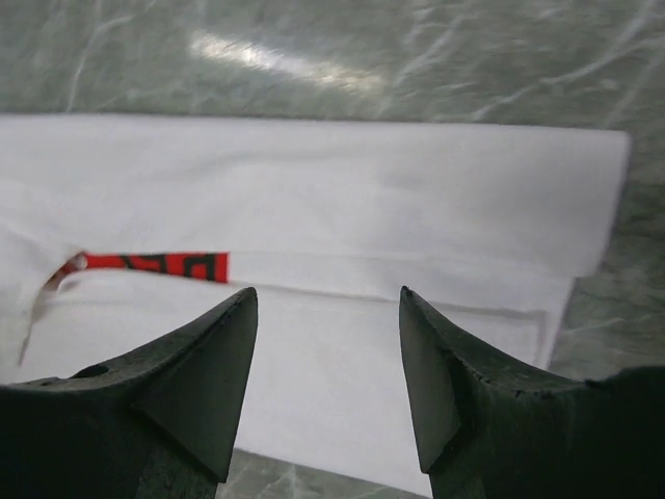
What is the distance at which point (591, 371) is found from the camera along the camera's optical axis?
254 mm

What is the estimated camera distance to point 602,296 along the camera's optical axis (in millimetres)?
241

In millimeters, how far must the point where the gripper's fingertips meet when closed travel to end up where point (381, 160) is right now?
124

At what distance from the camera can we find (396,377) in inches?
11.16

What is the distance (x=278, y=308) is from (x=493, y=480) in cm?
23.3

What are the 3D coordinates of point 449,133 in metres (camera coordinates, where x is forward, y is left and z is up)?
(0.234, -0.063, 0.065)

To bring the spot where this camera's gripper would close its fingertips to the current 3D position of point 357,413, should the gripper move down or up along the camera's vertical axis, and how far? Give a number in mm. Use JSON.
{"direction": "down", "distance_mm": 103}

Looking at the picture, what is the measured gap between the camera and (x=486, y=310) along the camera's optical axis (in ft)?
0.846

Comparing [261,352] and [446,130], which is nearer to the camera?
[446,130]

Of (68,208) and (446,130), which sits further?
(68,208)

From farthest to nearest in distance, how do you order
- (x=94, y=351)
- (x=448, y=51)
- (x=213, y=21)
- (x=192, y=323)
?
(x=94, y=351), (x=213, y=21), (x=448, y=51), (x=192, y=323)

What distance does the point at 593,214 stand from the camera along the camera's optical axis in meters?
0.230

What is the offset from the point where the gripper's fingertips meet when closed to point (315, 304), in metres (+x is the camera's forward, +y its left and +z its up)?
(0.131, 0.012, -0.020)

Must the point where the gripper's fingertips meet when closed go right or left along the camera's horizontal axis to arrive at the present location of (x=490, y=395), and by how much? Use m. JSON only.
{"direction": "right", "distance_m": 0.026}

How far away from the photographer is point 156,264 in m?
0.300

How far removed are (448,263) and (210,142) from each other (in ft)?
0.562

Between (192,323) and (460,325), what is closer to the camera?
(192,323)

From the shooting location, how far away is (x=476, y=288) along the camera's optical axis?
0.838ft

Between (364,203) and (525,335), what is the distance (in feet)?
0.431

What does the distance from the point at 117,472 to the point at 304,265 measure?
213 millimetres

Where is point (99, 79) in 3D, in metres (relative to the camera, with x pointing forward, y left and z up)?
(0.273, 0.163, 0.113)

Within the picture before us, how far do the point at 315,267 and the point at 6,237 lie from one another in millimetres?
239

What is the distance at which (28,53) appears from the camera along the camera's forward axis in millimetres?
279

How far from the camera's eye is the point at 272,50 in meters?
0.243

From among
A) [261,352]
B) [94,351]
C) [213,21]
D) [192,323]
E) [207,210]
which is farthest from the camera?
[94,351]

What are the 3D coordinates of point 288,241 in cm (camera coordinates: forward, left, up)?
(27.2, 3.5, 0.4)

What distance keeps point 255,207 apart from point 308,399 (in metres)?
0.148
